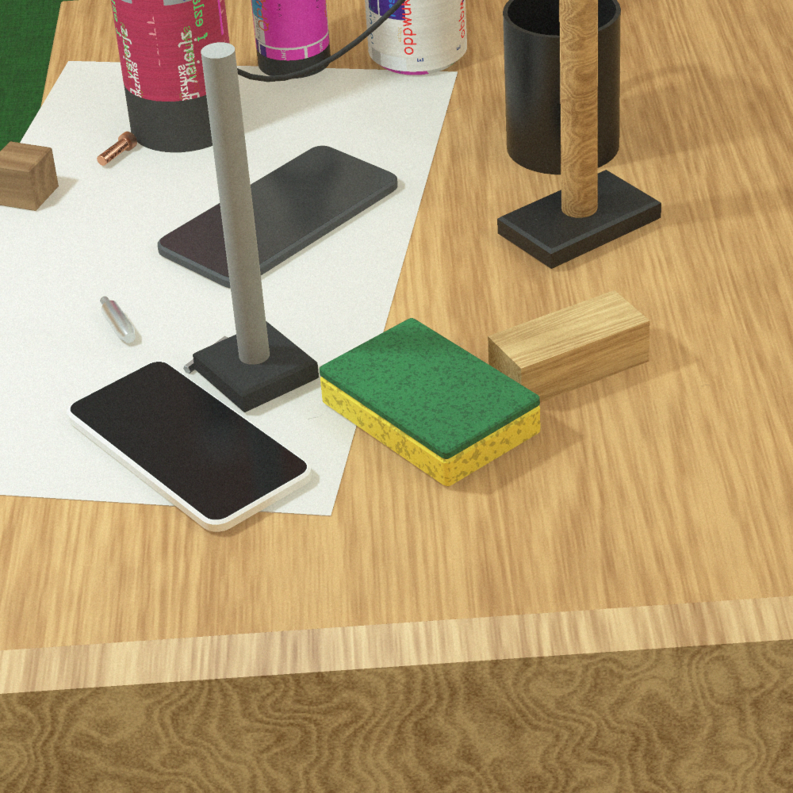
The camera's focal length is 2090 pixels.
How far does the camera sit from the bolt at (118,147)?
Maybe 4.7 ft.

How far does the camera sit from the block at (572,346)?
Maybe 3.9 ft.

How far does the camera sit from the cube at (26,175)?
Maybe 4.5 ft.

